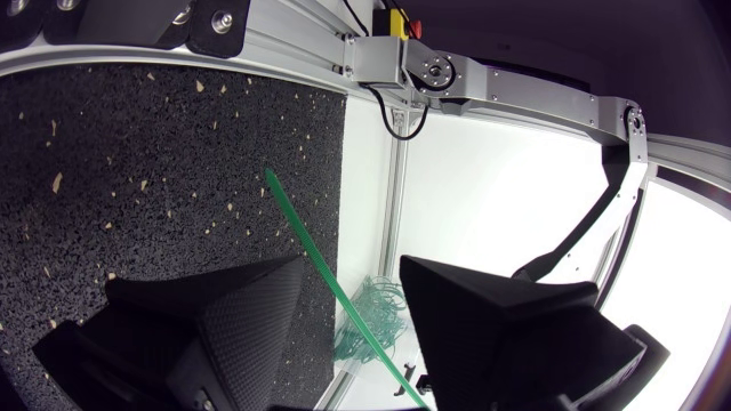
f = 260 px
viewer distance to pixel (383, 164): 628 millimeters
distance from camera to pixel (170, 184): 129 millimeters
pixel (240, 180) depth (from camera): 190 millimeters
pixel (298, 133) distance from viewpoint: 254 millimeters
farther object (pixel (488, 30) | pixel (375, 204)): pixel (488, 30)
